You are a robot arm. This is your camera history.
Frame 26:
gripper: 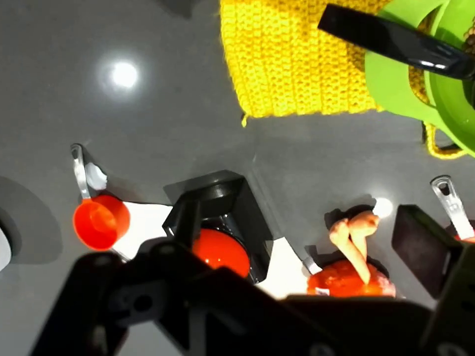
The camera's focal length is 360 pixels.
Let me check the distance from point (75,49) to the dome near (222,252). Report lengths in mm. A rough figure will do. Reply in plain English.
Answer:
Roughly 284 millimeters in a straight line.
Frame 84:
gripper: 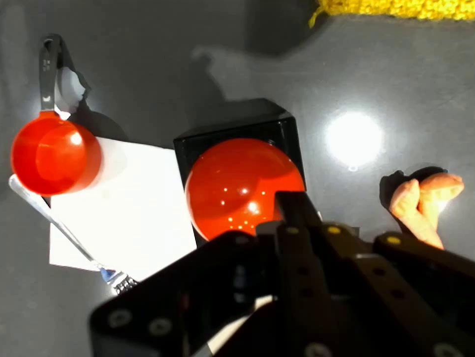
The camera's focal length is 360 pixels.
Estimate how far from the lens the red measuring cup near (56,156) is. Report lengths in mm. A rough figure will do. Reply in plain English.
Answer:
About 363 millimeters from the camera.
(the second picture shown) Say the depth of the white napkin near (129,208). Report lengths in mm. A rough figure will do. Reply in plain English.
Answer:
Close to 374 millimeters.
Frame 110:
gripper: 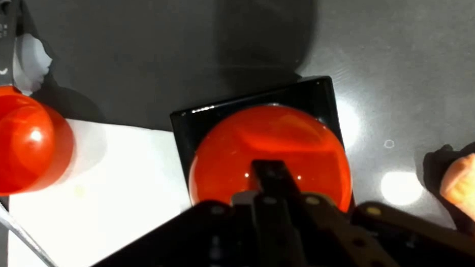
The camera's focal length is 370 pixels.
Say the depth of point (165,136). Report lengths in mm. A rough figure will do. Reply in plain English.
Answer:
About 291 millimeters from the camera.
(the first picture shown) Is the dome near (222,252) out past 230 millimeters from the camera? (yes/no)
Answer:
yes
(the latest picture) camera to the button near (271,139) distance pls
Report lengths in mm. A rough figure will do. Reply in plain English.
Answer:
193 millimeters or so.
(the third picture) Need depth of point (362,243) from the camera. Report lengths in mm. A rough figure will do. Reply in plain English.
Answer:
100 millimeters, roughly.
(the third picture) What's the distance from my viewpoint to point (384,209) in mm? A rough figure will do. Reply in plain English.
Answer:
Looks like 123 millimeters.
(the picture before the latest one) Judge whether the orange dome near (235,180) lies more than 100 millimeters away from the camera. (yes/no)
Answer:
yes
